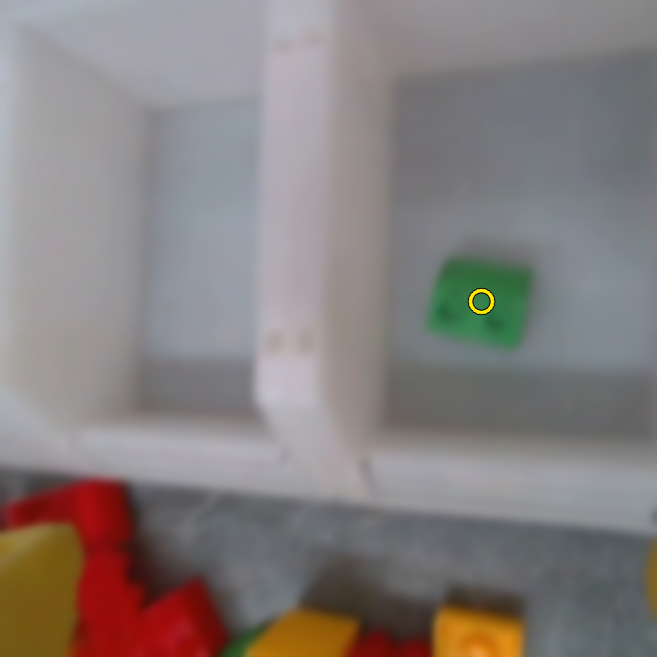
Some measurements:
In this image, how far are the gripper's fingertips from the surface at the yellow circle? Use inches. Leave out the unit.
4.6
